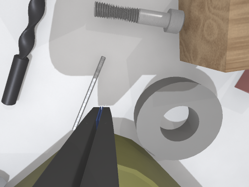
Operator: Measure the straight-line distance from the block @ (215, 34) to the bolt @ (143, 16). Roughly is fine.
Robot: around 0.05 meters
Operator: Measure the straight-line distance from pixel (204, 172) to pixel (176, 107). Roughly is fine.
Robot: around 0.09 meters
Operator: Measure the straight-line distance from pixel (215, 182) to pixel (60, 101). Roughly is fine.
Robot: around 0.18 meters
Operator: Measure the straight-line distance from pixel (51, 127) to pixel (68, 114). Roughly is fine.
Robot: around 0.02 meters
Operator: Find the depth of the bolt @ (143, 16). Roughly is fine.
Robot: around 0.11 meters
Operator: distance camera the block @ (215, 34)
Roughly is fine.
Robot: around 0.08 meters
